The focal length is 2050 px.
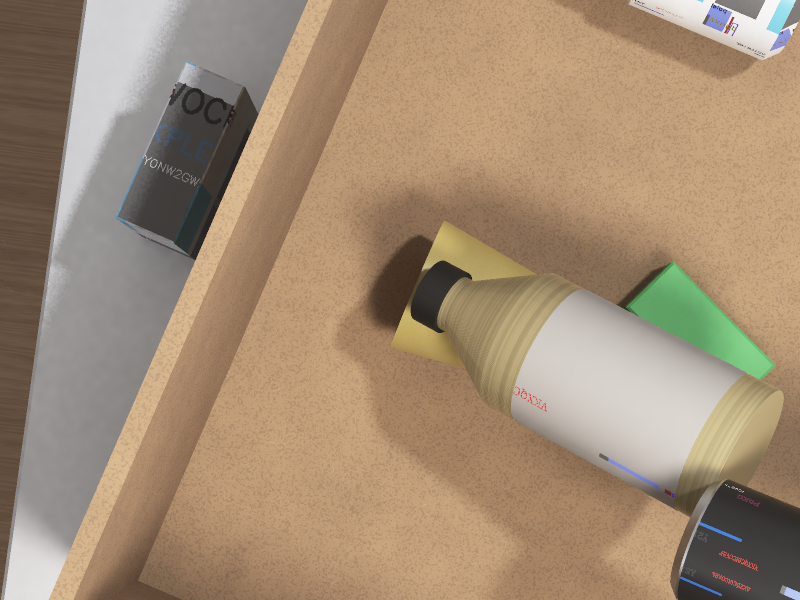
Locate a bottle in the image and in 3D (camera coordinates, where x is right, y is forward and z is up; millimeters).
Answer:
(603, 381), at (85, 853, -34)

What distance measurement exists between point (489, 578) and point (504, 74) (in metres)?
0.246

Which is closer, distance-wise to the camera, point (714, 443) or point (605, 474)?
point (714, 443)

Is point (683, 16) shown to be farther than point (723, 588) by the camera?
Yes

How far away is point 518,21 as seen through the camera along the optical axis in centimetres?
100.6

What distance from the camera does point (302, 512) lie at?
99.2cm

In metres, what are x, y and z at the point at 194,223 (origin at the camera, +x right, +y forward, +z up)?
(-0.095, 0.942, 0.035)

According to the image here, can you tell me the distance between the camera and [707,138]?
1.002 meters

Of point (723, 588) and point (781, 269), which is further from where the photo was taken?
point (781, 269)

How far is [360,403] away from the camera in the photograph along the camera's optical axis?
39.16 inches

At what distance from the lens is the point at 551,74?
39.54 inches

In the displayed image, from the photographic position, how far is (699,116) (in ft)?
3.290

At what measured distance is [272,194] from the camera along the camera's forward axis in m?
0.864

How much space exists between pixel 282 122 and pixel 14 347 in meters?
1.134

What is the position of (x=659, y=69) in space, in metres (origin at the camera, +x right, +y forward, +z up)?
(0.127, 1.004, 0.113)

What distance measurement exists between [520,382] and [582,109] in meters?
0.189

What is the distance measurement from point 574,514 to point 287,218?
199 mm

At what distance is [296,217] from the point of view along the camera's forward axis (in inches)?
39.38
